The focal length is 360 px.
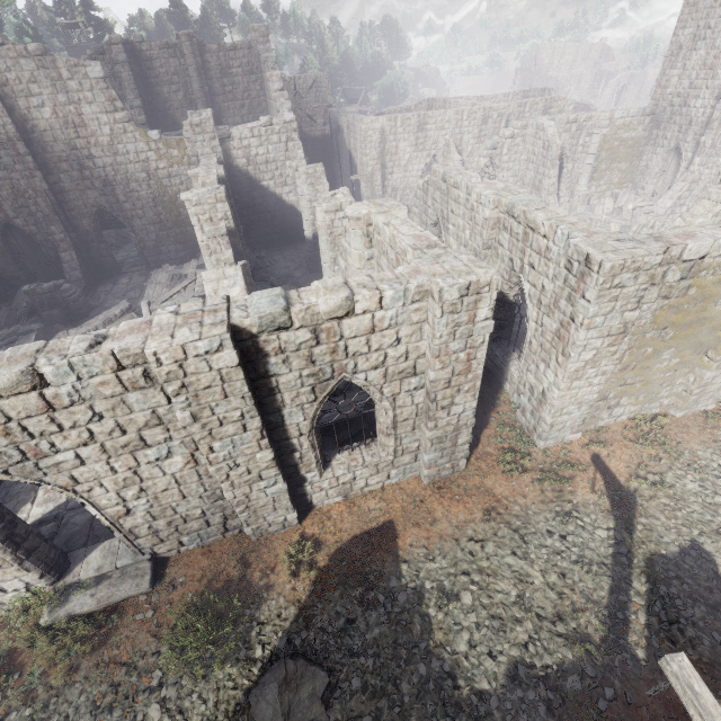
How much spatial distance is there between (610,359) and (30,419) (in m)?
12.3

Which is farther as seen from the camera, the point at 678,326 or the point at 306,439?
the point at 678,326

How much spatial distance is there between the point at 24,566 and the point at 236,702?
18.3 feet

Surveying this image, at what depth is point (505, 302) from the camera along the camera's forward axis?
12.4 metres

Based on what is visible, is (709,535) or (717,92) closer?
(709,535)

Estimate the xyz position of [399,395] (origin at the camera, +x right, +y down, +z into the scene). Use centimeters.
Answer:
(91, 83, 843)

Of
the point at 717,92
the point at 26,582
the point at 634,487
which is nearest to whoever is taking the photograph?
the point at 26,582

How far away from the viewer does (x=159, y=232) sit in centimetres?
2273

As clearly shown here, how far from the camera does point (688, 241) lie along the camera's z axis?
7805 mm

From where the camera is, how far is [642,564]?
27.2 ft

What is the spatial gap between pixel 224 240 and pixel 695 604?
17.1 meters

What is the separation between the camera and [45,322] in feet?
62.4

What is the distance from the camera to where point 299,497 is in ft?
31.7

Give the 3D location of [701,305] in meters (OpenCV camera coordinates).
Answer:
(8.48, -1.36, 8.97)

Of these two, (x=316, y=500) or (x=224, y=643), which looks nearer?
(x=224, y=643)

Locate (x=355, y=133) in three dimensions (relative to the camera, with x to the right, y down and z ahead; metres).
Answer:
(-0.39, -17.35, 27.55)

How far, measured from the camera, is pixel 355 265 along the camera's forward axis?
37.4 feet

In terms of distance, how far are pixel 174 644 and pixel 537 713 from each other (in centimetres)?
731

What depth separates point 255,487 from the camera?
8.30 meters

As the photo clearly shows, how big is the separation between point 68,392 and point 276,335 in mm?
3526

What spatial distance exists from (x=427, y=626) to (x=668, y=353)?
9401mm

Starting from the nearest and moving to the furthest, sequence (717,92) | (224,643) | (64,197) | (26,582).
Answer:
(224,643) < (26,582) < (64,197) < (717,92)

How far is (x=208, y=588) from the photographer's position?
8773 mm
